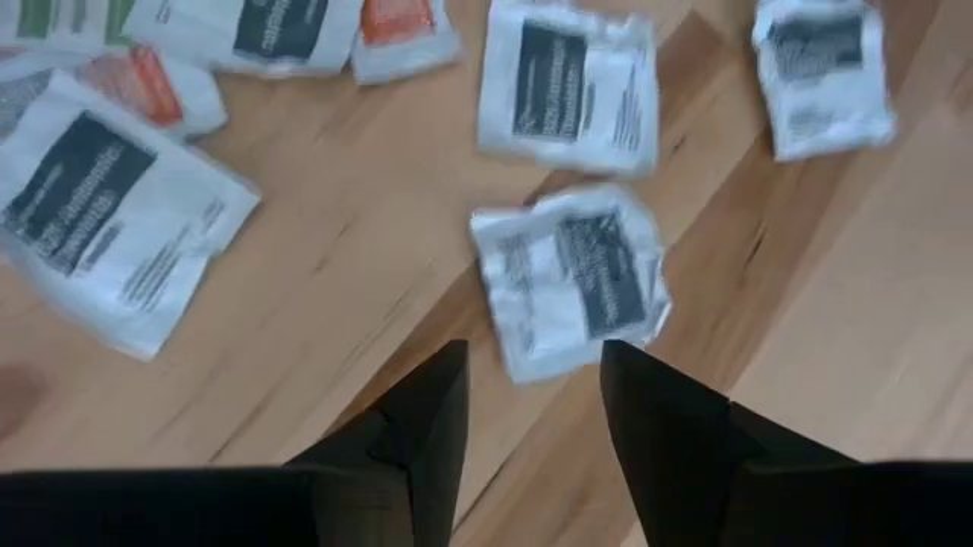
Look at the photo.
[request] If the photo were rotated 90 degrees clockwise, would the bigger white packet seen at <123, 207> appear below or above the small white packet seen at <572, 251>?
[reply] above
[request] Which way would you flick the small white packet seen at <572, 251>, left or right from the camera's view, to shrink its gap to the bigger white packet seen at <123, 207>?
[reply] left
